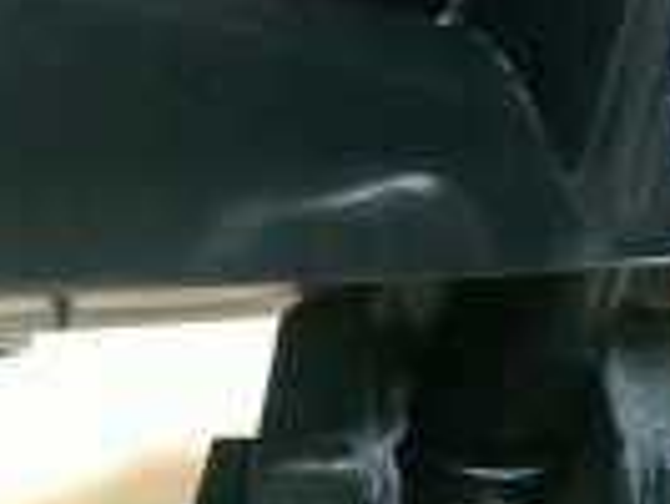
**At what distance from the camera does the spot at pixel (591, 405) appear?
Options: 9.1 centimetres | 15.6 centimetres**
9.1 centimetres

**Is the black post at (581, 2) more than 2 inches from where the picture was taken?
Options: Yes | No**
Yes

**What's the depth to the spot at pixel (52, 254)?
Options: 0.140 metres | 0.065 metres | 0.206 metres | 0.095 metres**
0.065 metres

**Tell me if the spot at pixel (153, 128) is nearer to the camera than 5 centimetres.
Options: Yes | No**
No

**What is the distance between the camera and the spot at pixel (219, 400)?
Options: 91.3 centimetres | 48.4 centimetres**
48.4 centimetres

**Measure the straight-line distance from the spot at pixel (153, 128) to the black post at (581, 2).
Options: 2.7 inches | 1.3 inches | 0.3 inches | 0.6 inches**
1.3 inches

